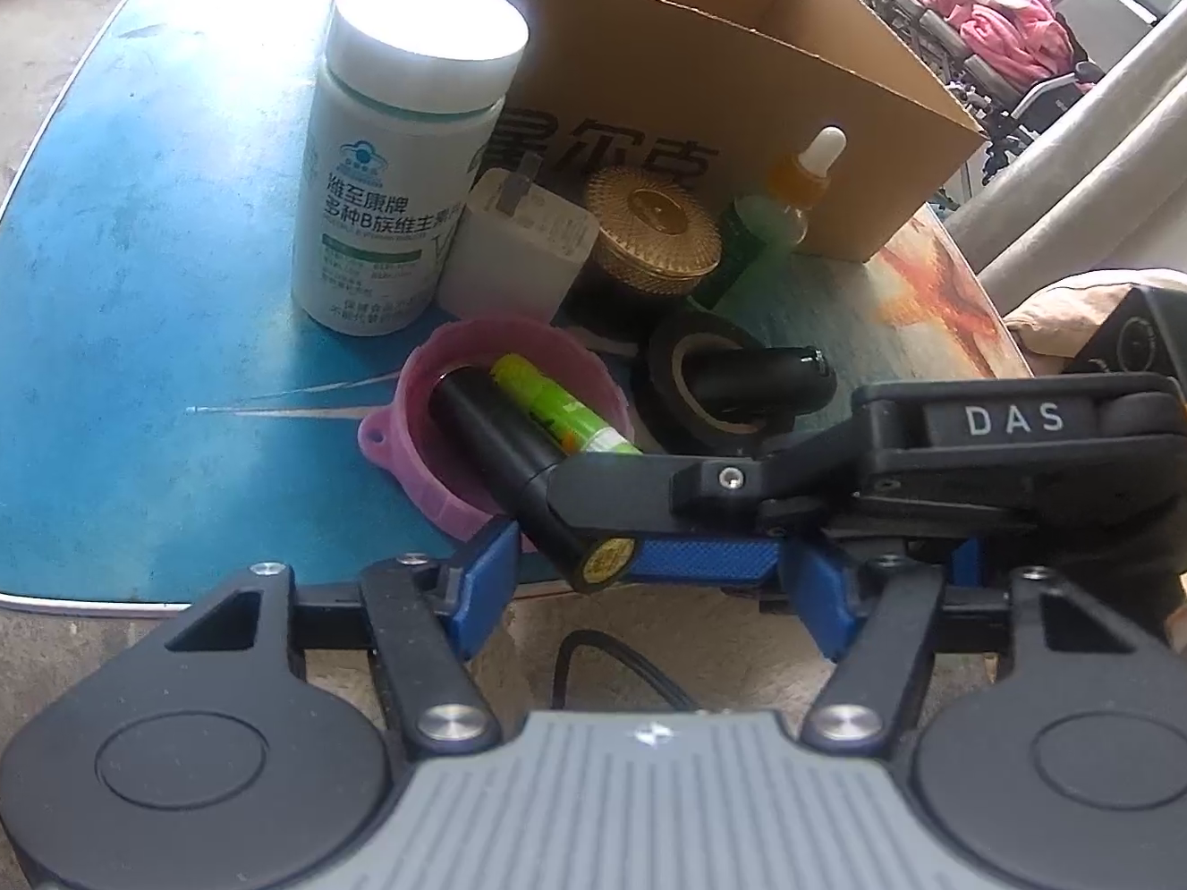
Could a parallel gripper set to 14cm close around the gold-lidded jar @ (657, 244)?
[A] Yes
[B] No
A
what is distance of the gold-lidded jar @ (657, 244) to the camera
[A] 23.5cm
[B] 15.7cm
A
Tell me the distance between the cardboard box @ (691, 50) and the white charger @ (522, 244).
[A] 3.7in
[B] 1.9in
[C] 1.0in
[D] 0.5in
A
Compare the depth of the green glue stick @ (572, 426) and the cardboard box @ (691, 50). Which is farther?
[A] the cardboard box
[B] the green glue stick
A
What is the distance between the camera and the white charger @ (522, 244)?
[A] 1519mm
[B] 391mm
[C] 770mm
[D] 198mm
D
